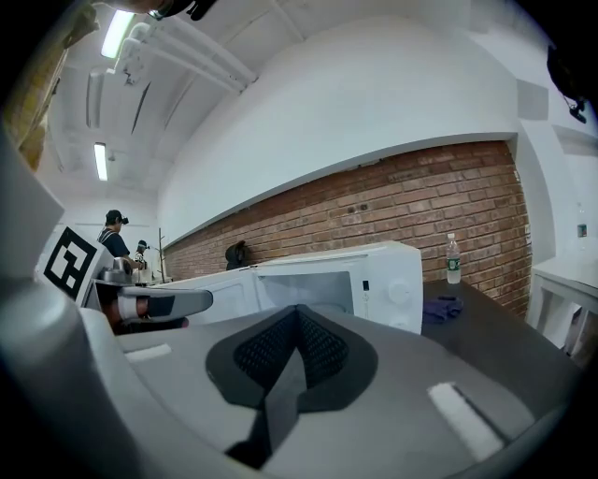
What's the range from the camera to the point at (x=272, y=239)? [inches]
41
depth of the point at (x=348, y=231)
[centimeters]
77
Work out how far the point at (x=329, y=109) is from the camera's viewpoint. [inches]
26
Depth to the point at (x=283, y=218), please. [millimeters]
982
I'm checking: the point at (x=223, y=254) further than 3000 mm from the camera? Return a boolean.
false
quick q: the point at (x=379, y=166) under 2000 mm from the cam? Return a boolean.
true
